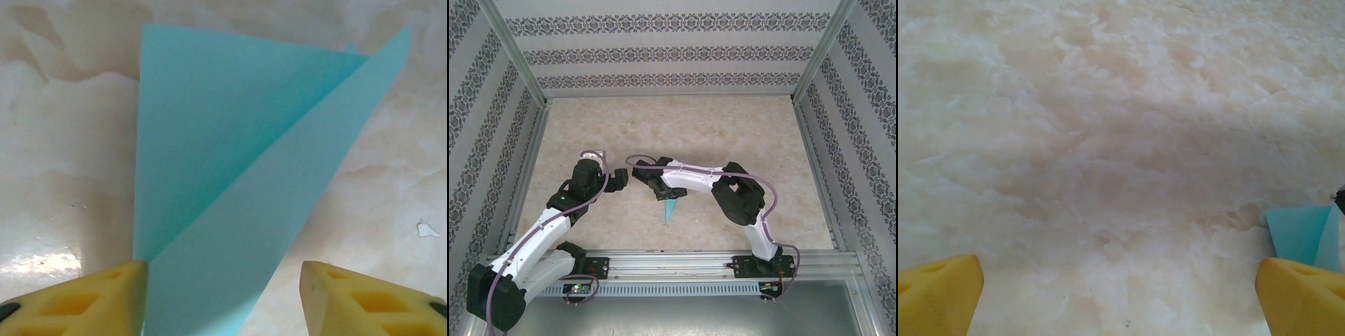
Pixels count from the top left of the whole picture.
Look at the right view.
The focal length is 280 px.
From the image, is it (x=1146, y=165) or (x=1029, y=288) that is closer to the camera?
(x=1029, y=288)

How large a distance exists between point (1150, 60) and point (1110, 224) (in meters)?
0.21

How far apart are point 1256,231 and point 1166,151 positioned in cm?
12.0

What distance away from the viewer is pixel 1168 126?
11.88 inches

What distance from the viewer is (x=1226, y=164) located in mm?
296

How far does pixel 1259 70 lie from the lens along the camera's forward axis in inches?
14.74

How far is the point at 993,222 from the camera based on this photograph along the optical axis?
0.732ft

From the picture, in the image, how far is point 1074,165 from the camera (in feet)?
0.85

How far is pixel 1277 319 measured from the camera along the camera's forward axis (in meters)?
0.08

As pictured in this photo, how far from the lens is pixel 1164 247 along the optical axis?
0.24 metres

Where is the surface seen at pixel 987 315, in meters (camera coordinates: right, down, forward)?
(-0.093, 0.104, 0.196)

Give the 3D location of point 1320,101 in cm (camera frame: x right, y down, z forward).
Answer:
(28.1, -9.4, 37.5)

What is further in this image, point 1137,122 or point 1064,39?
point 1064,39

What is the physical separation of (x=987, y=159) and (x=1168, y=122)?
187mm

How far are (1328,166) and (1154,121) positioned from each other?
0.22 meters

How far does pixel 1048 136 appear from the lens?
0.27 meters
